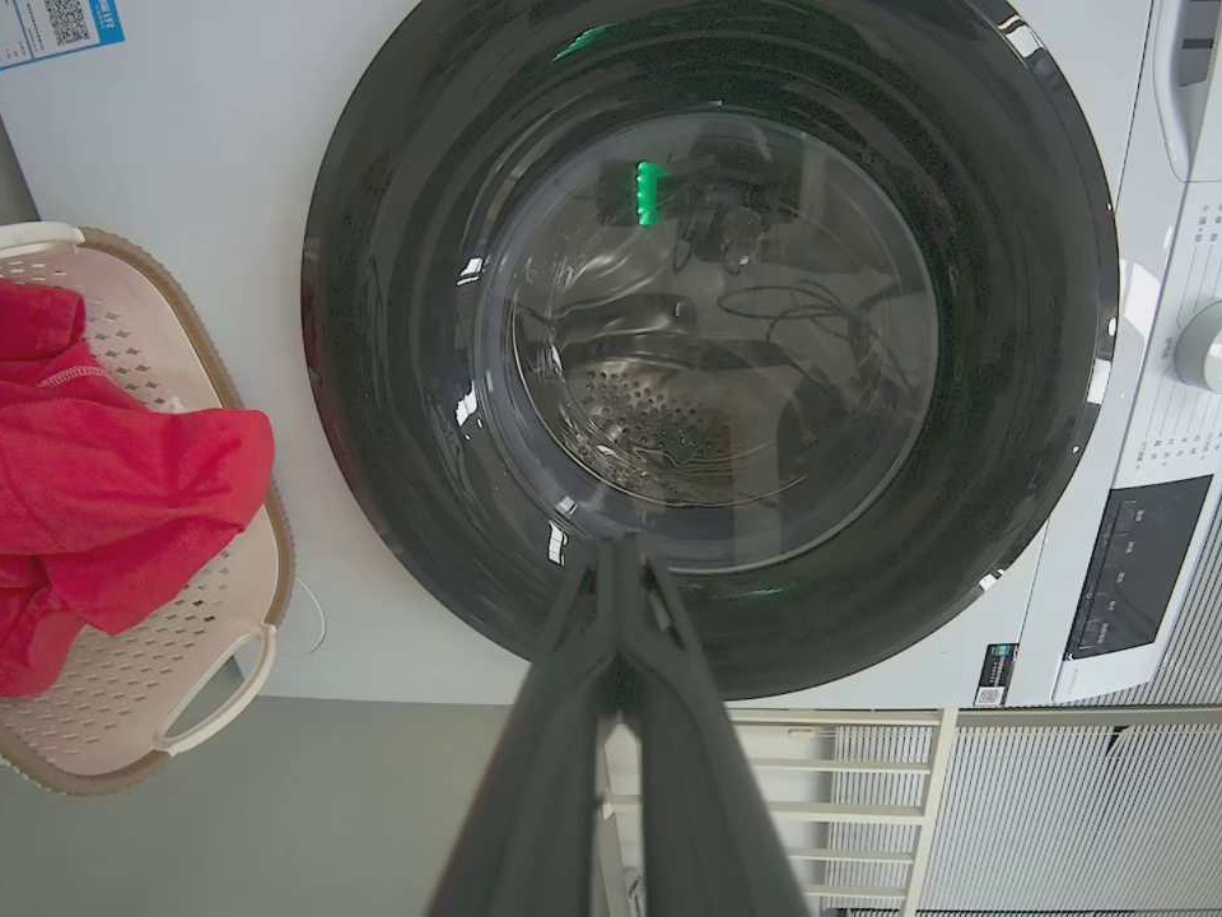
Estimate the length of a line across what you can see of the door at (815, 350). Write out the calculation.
Real size ≈ 44.0 cm
Edge pixels: (307, 350), (1096, 350)
Size in the image = 1096 - 307 = 789 px
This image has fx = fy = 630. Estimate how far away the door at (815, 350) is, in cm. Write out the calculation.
Distance from the camera = focal length × real size / size in the image = 630 × 44.0 / 789 = 35.1 cm
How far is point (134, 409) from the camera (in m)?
0.35
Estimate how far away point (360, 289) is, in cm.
35.8
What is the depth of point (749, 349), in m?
0.40
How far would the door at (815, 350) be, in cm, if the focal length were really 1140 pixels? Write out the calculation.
Distance from the camera = focal length × real size / size in the image = 1140 × 44.0 / 789 = 63.6 cm
